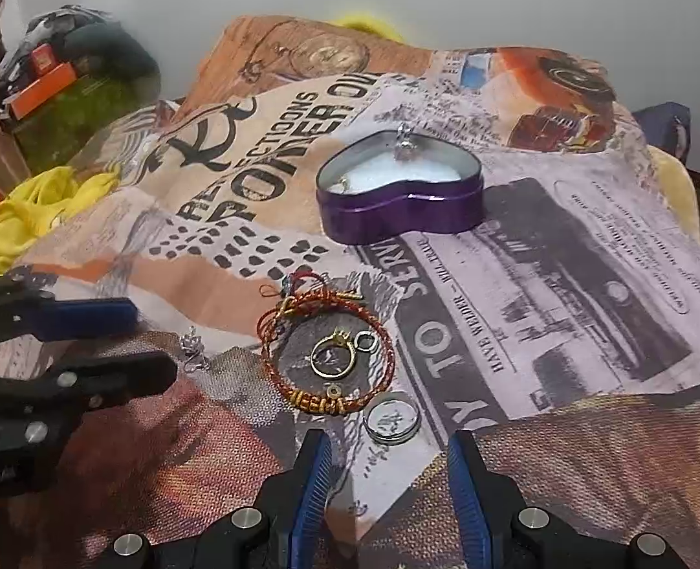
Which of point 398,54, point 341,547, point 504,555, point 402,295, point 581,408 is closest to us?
point 504,555

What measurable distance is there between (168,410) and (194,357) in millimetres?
32

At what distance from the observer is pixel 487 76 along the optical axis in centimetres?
59.8

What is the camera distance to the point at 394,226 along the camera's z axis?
0.231 m

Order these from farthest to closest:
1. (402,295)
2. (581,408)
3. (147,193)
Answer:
(147,193) → (402,295) → (581,408)

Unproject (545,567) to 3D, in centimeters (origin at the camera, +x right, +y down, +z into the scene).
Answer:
(3.5, 5.0, 5.2)

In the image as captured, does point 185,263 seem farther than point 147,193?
No

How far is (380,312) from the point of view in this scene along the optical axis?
0.611ft

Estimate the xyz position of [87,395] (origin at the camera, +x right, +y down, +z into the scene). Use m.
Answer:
(-0.088, 0.032, 0.108)

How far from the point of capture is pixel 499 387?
0.146 meters

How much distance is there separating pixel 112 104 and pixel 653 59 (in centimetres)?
210.9

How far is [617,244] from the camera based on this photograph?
0.669 ft

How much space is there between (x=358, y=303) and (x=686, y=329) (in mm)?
172

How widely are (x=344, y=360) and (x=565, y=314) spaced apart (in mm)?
105

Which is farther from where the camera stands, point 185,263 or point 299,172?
point 299,172

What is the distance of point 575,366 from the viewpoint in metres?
0.144

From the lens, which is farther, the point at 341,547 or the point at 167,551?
the point at 341,547

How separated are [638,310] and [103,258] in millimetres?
306

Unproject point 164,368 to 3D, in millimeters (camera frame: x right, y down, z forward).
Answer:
(-76, 31, 147)

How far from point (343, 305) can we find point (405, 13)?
1.379 meters

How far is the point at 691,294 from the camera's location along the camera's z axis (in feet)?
0.549

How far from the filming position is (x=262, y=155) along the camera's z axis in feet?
1.076

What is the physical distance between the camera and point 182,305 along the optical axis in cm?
20.1
